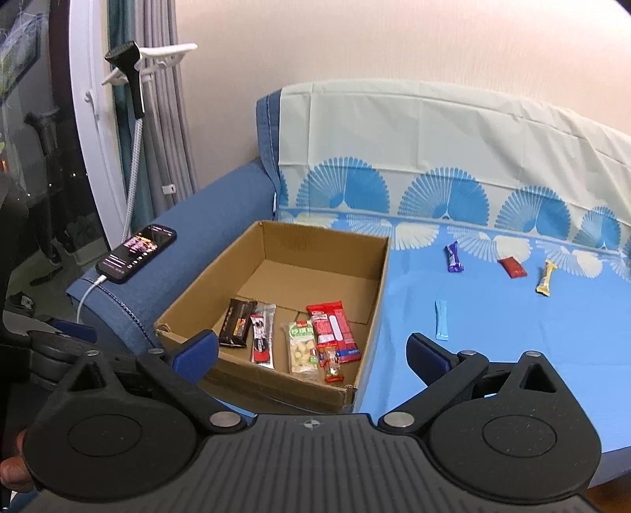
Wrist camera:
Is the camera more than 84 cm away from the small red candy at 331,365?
no
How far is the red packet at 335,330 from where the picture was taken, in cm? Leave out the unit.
46.1
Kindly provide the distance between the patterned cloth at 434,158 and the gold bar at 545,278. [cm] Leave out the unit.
42.6
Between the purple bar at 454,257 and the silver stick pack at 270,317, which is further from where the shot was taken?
purple bar
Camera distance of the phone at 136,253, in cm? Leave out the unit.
43.1
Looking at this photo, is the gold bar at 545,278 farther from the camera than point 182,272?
yes
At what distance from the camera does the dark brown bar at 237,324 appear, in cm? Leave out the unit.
46.8
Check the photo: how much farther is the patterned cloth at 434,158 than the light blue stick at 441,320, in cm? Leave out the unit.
19.9
